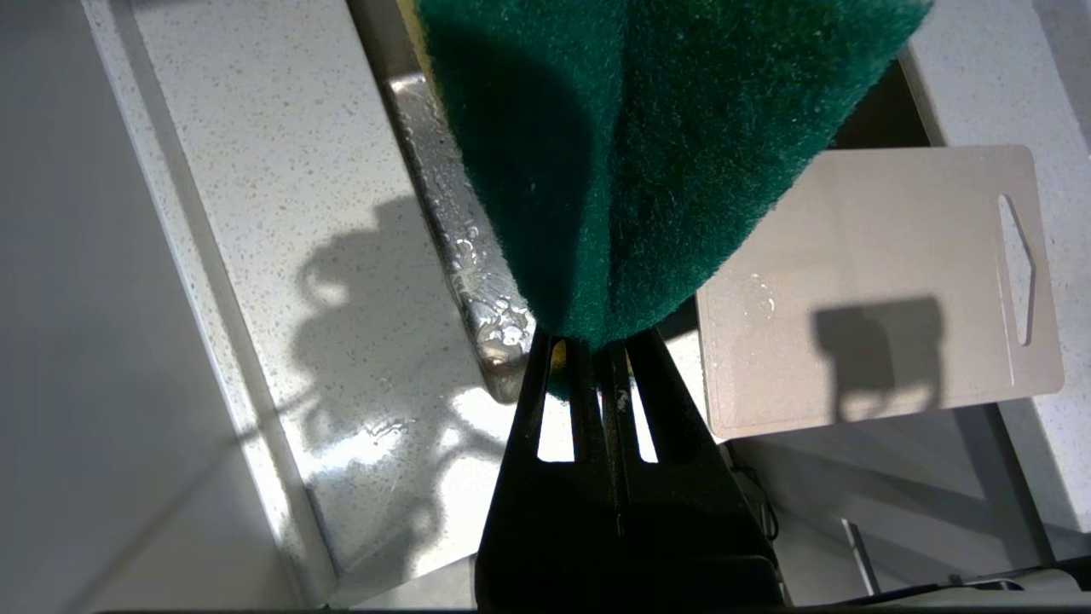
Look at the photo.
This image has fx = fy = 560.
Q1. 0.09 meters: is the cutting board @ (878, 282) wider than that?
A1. Yes.

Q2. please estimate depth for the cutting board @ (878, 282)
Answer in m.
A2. 0.443

